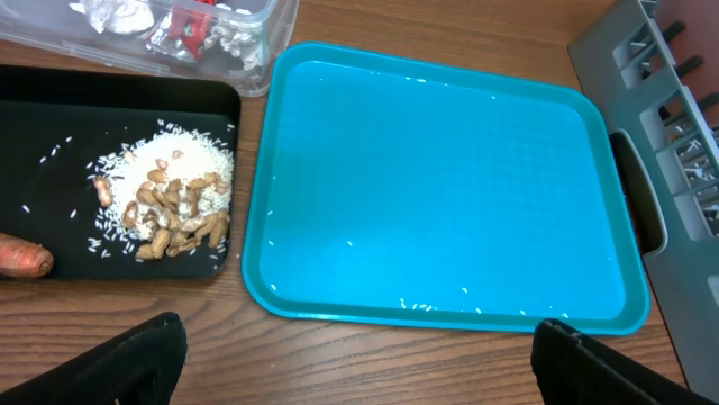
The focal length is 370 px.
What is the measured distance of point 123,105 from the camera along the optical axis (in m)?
0.35

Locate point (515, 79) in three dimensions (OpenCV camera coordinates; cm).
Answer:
(19.3, -15.5, 45.4)

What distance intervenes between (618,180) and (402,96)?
0.901 feet

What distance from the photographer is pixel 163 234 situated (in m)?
0.31

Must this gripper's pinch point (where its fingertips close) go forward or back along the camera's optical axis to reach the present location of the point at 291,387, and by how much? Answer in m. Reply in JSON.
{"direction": "forward", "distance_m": 0.204}

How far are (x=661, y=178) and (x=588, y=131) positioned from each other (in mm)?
101

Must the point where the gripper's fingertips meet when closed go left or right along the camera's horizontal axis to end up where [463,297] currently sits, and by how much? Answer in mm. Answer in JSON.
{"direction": "right", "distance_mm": 101}

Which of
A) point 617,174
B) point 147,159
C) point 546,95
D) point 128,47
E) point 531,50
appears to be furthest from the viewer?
point 531,50

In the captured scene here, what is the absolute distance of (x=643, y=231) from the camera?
1.366 ft

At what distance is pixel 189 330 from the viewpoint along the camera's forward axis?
300mm

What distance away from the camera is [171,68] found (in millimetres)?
377

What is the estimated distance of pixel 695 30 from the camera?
40.4 centimetres

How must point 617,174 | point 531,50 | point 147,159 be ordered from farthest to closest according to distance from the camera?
1. point 531,50
2. point 617,174
3. point 147,159

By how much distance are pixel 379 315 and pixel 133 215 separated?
0.756ft

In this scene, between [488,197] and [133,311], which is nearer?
[133,311]

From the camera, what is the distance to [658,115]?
40.9cm

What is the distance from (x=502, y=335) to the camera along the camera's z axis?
0.35 metres

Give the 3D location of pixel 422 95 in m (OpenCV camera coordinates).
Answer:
(0.074, -0.129, 0.436)

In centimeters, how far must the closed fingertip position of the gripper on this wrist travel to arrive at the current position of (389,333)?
25.1

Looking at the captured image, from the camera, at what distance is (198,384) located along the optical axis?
0.29 meters

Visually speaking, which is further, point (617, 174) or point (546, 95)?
point (546, 95)

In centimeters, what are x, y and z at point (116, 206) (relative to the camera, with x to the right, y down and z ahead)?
(-21.5, 0.3, 31.8)

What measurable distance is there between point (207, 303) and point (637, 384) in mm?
310

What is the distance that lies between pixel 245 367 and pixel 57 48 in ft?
1.20

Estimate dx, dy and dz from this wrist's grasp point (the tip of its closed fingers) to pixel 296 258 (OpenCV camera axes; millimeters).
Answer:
(-58, 17, 241)

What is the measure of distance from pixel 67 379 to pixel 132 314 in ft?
0.92
